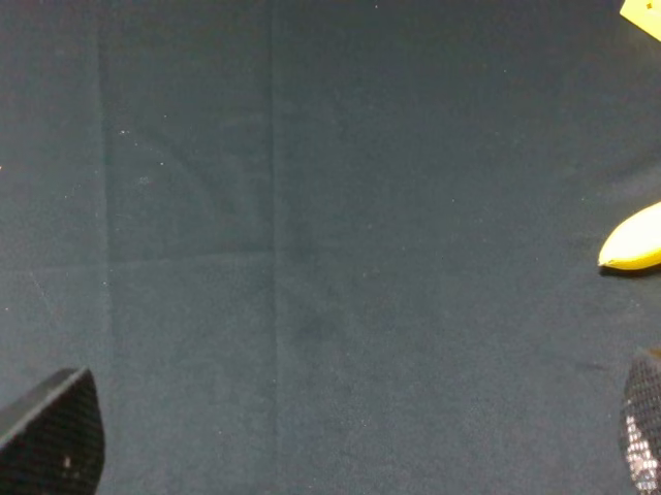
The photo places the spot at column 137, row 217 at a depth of 40.8 cm.
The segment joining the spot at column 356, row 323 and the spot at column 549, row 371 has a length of 11.3 cm.
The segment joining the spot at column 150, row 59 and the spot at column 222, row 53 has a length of 5.4 cm.
